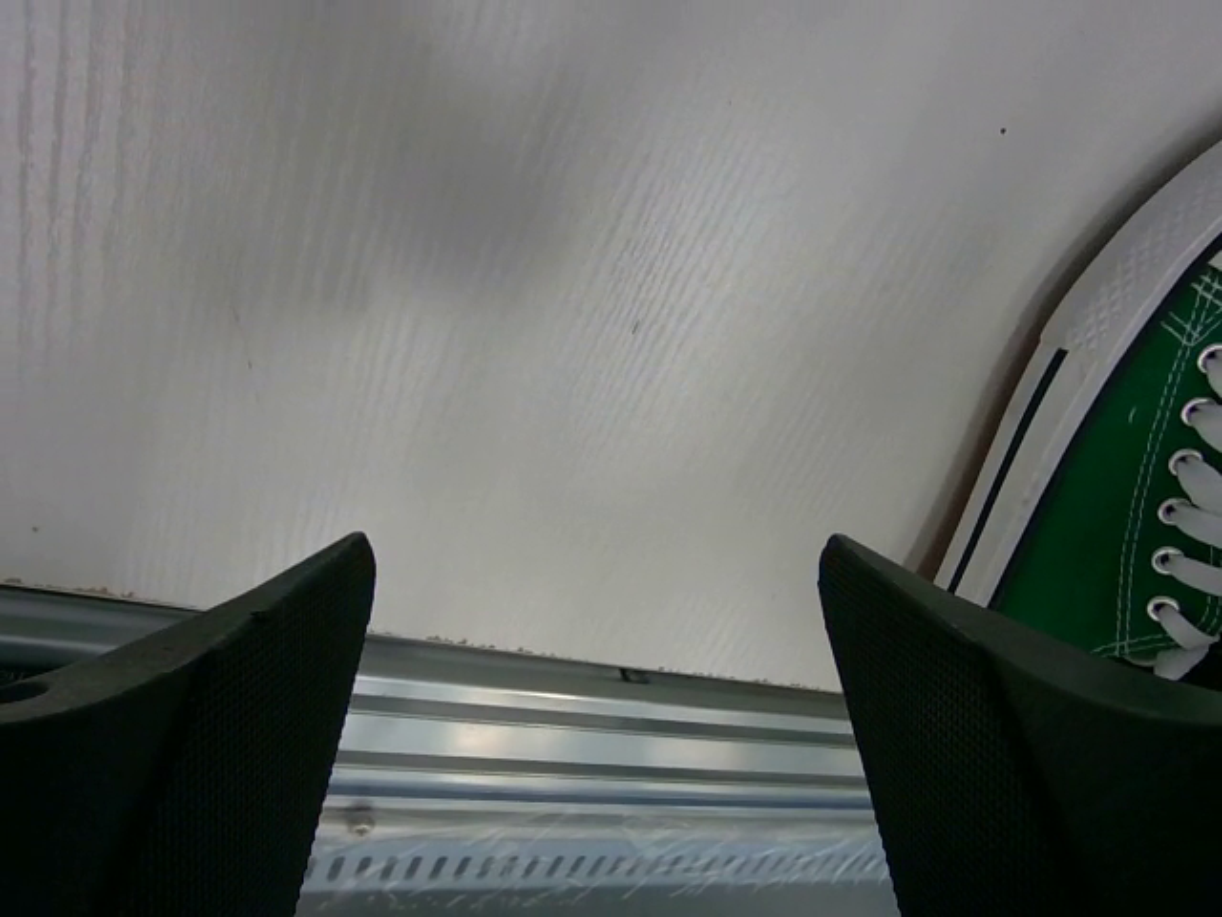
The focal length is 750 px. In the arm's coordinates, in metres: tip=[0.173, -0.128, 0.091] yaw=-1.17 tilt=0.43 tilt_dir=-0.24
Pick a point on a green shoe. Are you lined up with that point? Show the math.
Green shoe: pixel (1089, 535)
Spot straight below the gripper: (524, 386)
Gap right in the picture ≈ 0.180 m
Gap up in the picture ≈ -0.055 m
Picture right, in the arm's axes = (cos(yaw), sin(yaw)) = (cos(-1.17), sin(-1.17)) = (0.390, -0.921)
Picture up, in the arm's axes = (-sin(yaw), cos(yaw)) = (0.921, 0.390)
Move = gap right × picture right + gap up × picture up = 0.180 × (0.390, -0.921) + (-0.055) × (0.921, 0.390) = (0.020, -0.187) m
Goal = tip + move = (0.173, -0.128) + (0.020, -0.187) = (0.193, -0.315) m
Length of the move = √(0.020² + (-0.187)²) = 0.188 m
Lined up (within 0.02 m)? 0.188 ≥ 0.02, so no
